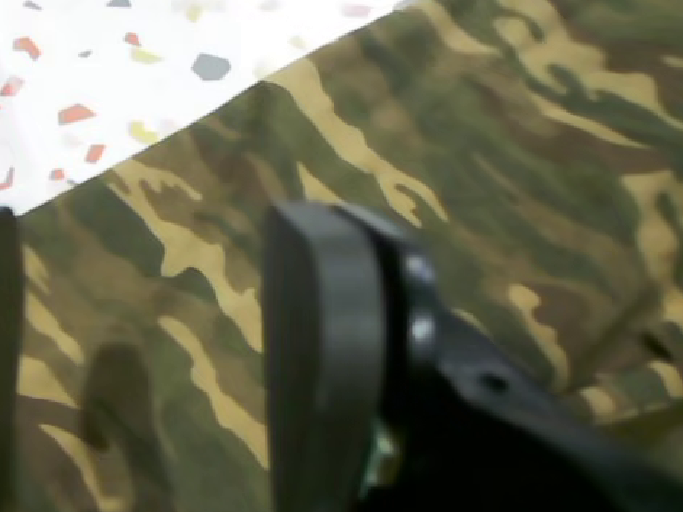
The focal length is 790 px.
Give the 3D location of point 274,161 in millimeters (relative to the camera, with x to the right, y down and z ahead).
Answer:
(-25, -34, 289)

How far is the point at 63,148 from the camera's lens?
27.8 cm

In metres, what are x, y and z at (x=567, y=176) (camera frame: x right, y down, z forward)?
(0.077, -0.027, 0.308)

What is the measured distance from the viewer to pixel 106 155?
0.281 meters

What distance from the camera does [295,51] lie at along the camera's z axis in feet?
1.030

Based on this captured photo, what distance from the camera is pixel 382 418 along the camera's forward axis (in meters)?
0.090

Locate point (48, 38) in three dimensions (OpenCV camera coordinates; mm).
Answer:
(-113, -85, 296)

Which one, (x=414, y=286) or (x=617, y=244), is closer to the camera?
(x=414, y=286)

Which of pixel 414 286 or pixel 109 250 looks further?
pixel 109 250

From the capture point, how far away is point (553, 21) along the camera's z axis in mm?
337

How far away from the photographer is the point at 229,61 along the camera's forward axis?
30.7 cm

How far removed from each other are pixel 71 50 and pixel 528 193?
177 millimetres

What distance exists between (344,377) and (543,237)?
22.0 cm

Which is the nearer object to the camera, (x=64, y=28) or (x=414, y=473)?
(x=414, y=473)

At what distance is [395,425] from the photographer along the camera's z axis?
9.0 cm

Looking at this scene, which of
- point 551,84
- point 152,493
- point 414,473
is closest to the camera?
point 414,473

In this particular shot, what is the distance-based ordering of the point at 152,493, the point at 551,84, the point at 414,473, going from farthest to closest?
the point at 551,84 → the point at 152,493 → the point at 414,473

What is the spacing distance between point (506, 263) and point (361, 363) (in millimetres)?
208

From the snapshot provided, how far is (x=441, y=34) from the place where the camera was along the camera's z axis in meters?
0.325

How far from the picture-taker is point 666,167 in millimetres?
317

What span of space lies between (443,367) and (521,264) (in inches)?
8.19

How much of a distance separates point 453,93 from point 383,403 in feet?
0.786

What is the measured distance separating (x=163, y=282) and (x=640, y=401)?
0.162m
